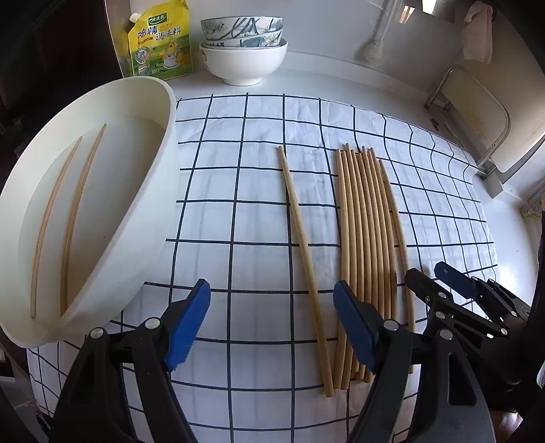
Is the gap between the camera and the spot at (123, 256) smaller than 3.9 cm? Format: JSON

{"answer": false}

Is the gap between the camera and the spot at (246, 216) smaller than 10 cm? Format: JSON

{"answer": false}

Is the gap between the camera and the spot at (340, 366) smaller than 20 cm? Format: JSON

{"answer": true}

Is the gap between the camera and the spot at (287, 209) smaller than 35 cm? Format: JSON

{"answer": true}

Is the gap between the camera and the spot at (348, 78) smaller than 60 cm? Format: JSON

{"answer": true}

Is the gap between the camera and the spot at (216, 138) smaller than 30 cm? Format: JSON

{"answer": true}

